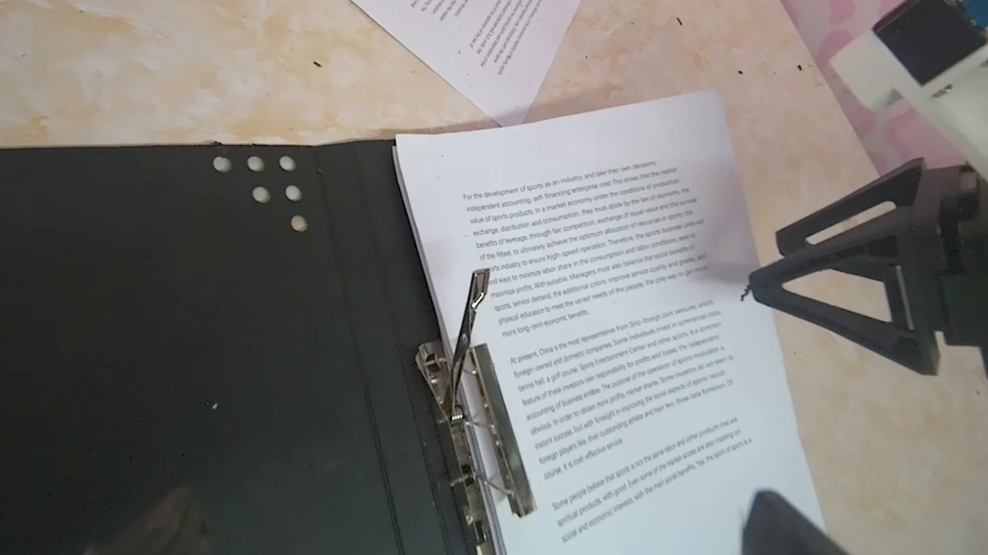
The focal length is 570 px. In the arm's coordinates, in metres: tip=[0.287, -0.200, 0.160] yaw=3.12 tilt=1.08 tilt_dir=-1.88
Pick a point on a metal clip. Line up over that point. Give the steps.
Metal clip: pixel (469, 395)
Spot straight below the gripper: (266, 549)
Error right in the picture ≈ 0.075 m
Error up in the picture ≈ 0.056 m
Picture right, in the arm's axes = (cos(yaw), sin(yaw)) = (cos(3.12), sin(3.12)) = (-1.000, 0.022)
Picture up, in the arm's axes = (-sin(yaw), cos(yaw)) = (-0.022, -1.000)
Move = error right × picture right + error up × picture up = 0.075 × (-1.000, 0.022) + 0.056 × (-0.022, -1.000) = (-0.076, -0.054) m
Goal = tip + move = (0.287, -0.200) + (-0.076, -0.054) = (0.211, -0.254) m
Distance to move = √((-0.076)² + (-0.054)²) = 0.093 m
Lined up already (within 0.02 m)? 0.093 ≥ 0.02, so no
